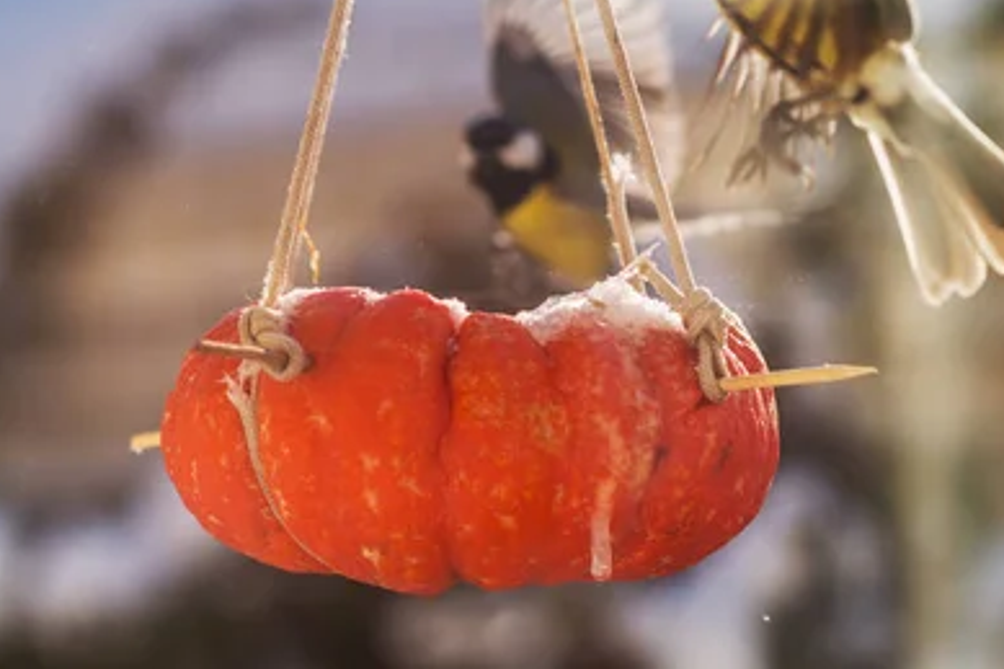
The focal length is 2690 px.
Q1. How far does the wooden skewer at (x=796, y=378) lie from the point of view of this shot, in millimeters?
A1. The camera is 609 mm from the wooden skewer at (x=796, y=378).

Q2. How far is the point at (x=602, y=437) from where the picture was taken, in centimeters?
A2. The depth is 61.5 cm.

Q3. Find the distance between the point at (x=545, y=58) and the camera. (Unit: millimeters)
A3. It's about 913 mm away.

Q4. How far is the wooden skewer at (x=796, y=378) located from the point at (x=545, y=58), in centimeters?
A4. Best guess: 32.2 cm.

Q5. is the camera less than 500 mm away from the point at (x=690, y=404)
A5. no

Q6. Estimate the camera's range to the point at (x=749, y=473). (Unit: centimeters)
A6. 63.9 cm or so.

